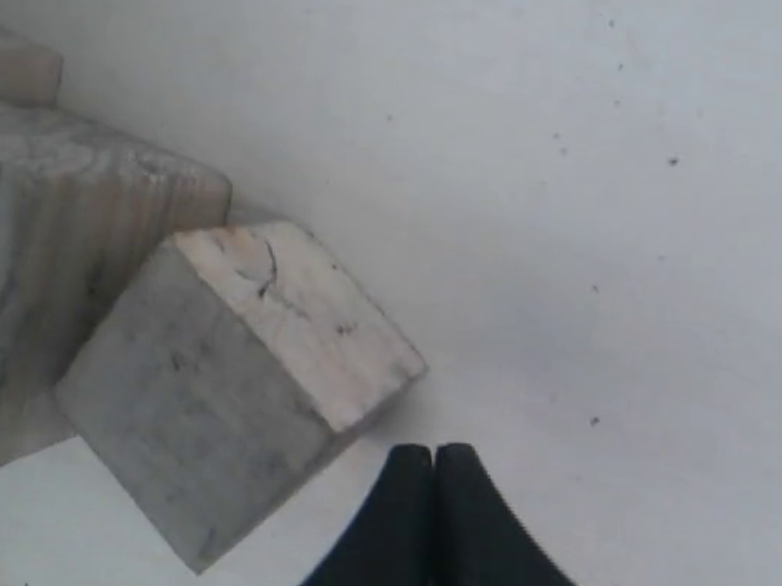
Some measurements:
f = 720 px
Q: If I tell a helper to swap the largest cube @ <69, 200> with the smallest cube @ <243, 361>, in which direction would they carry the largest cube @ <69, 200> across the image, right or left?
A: right
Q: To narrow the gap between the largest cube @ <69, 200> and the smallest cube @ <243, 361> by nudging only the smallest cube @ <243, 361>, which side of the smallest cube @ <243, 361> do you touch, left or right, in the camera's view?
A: right
